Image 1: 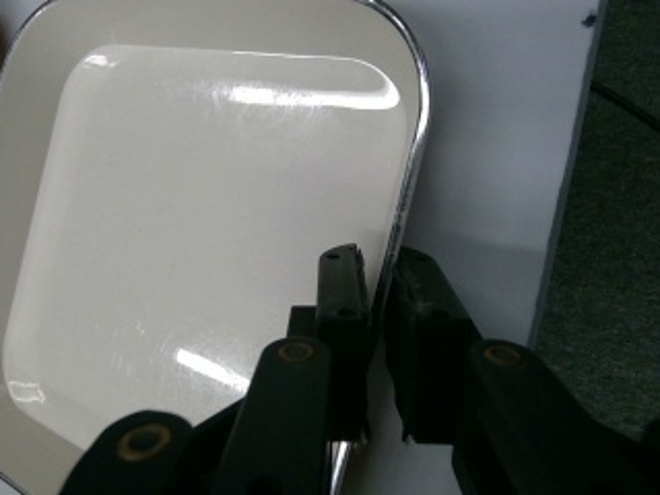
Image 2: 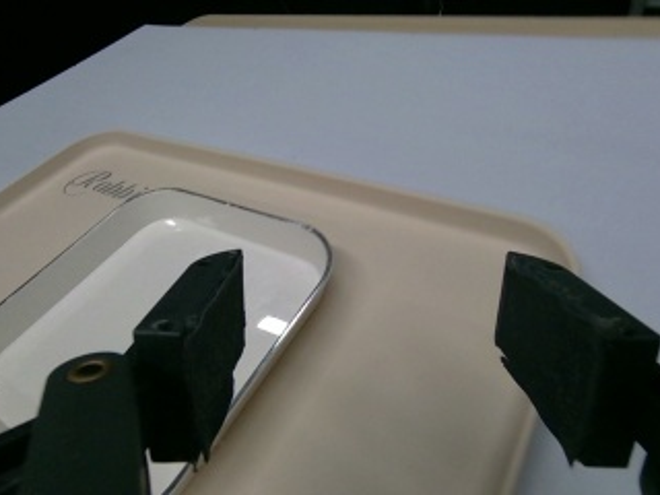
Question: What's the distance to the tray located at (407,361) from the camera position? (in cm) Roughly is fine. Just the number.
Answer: 18

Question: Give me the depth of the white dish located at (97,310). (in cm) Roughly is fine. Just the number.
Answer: 24

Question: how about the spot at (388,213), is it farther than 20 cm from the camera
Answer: Yes.

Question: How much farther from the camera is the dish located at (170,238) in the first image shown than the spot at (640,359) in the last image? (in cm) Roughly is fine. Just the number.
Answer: 7

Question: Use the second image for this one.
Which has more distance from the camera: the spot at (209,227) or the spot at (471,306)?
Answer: spot at (209,227)

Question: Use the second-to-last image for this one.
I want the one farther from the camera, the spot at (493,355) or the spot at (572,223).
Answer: spot at (572,223)

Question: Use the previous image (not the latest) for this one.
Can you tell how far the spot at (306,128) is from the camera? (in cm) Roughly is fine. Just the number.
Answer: 12

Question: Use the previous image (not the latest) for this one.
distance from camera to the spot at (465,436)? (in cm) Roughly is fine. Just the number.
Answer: 7

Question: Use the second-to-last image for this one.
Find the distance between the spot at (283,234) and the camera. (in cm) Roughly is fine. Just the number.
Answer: 12

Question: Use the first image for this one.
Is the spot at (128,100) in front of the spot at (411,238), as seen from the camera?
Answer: No.

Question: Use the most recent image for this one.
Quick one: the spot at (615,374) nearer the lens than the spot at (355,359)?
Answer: Yes.

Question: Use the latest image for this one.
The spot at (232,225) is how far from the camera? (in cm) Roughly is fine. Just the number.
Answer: 26

